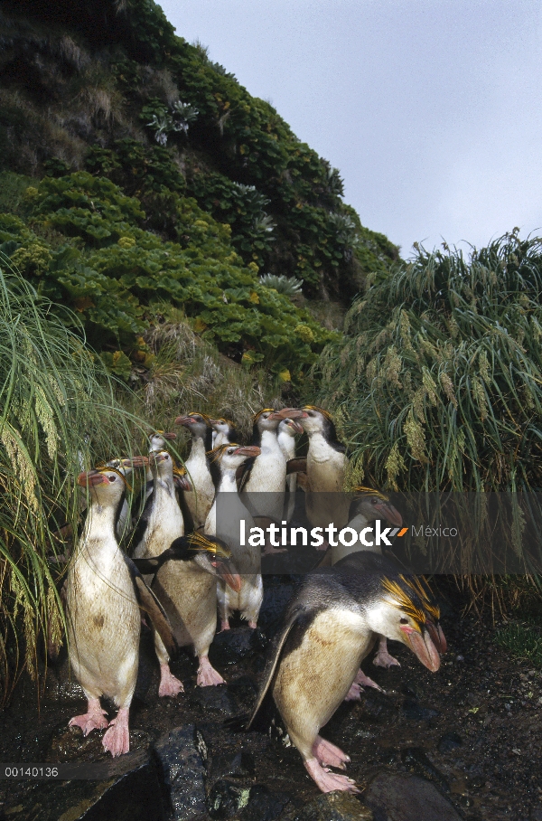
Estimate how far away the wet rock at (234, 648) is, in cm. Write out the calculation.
Opposite edges: (208, 653), (265, 637)
Actual size ≈ 30.4 cm
Size in the image = √((265 - 208)² + (653 - 637)²) = 59 px
Focal length ≈ 600 px
Depth = focal length · actual size / size in the image = 600 · 30.4 / 59 = 309.2 cm
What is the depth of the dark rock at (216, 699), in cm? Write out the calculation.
Opposite edges: (189, 701), (235, 701)
Actual size ≈ 20.1 cm
Size in the image = 235 - 189 = 46 px
Depth = focal length · actual size / size in the image = 600 · 20.1 / 46 = 262.2 cm
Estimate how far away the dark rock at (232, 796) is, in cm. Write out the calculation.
Opposite edges: (209, 798), (249, 798)
Actual size ≈ 14.2 cm
Size in the image = 249 - 209 = 40 px
Depth = focal length · actual size / size in the image = 600 · 14.2 / 40 = 213.0 cm
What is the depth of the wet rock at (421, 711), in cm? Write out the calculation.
Opposite edges: (403, 702), (438, 715)
Actual size ≈ 16.2 cm
Size in the image = √((438 - 403)² + (715 - 702)²) = 37 px
Depth = focal length · actual size / size in the image = 600 · 16.2 / 37 = 262.7 cm
